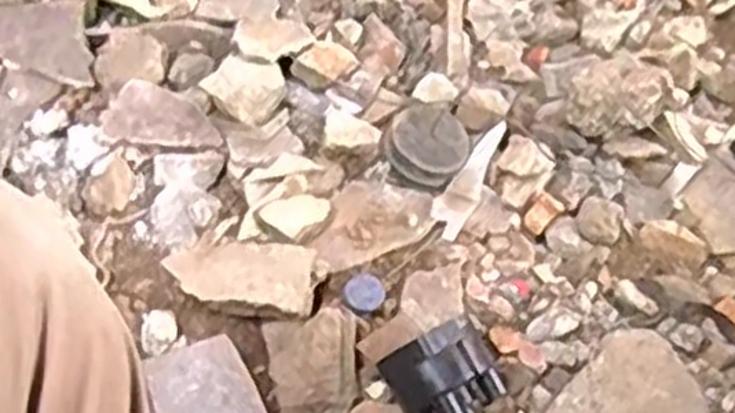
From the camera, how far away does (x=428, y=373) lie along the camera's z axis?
2.002ft

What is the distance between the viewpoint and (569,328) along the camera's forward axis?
701mm

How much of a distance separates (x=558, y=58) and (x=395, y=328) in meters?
0.305

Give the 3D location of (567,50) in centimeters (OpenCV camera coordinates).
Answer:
(18.0, -14.0, 84.8)

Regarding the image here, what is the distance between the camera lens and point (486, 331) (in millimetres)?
703

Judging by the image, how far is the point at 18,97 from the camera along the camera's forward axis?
78.2 cm

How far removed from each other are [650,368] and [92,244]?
423 mm

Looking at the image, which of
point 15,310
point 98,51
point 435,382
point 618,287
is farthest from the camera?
point 98,51

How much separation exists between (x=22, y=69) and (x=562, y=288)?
0.468 meters

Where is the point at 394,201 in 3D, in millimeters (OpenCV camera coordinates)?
(21, -4, 751)

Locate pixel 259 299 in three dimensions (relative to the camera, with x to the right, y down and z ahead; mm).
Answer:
(-76, 66, 677)

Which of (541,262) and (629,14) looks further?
(629,14)

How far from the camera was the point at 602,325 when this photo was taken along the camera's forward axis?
701 mm

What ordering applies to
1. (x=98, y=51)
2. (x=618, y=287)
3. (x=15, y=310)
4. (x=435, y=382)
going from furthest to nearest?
(x=98, y=51)
(x=618, y=287)
(x=435, y=382)
(x=15, y=310)

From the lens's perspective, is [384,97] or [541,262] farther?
[384,97]

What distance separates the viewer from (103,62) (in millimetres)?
795

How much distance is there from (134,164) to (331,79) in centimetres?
17.6

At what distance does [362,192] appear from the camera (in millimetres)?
755

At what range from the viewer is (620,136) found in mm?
779

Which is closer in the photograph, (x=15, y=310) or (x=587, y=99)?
(x=15, y=310)

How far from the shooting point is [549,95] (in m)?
0.822

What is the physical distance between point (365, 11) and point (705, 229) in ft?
1.144

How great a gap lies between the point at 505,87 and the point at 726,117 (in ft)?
0.638
